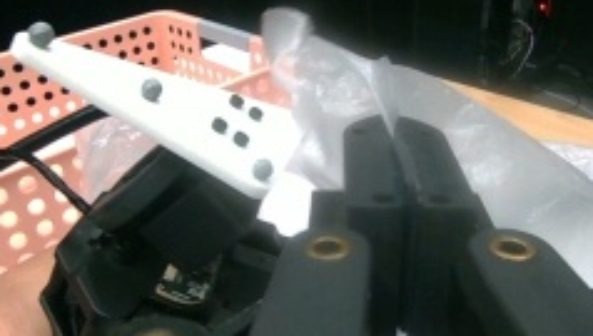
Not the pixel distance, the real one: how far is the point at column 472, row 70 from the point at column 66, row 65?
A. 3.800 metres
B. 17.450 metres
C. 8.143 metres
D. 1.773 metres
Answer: D.
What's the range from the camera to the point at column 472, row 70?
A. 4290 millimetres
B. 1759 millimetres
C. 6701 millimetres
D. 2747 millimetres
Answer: B.
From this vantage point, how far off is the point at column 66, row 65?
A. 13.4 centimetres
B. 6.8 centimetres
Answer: A.
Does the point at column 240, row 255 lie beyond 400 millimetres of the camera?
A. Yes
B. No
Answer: B.
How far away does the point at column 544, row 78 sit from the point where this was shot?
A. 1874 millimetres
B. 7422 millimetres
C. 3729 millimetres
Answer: A.
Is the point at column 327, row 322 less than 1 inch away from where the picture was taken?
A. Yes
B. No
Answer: B.
